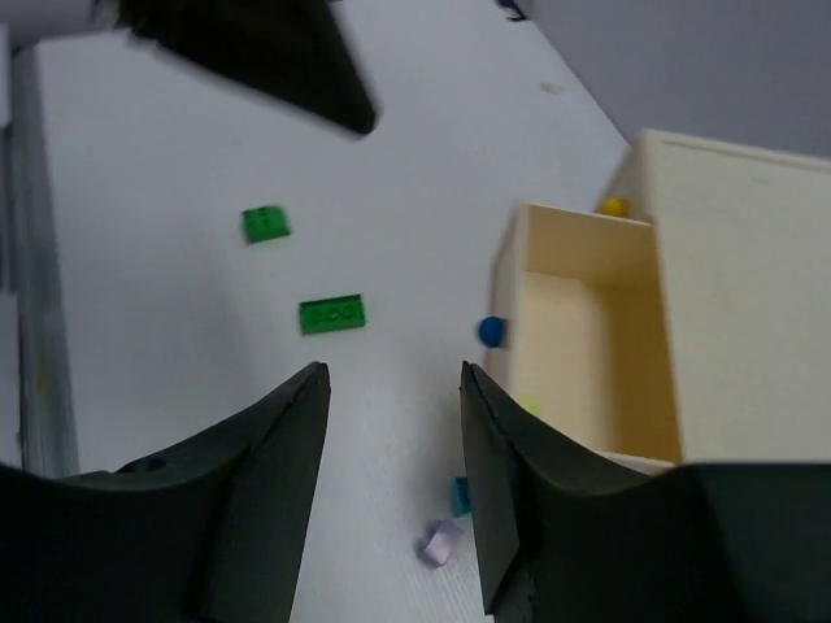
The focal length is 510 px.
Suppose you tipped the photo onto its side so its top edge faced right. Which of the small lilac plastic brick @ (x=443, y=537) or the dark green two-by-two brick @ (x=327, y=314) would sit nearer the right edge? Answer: the dark green two-by-two brick
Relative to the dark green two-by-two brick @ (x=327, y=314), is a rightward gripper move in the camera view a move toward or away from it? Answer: away from
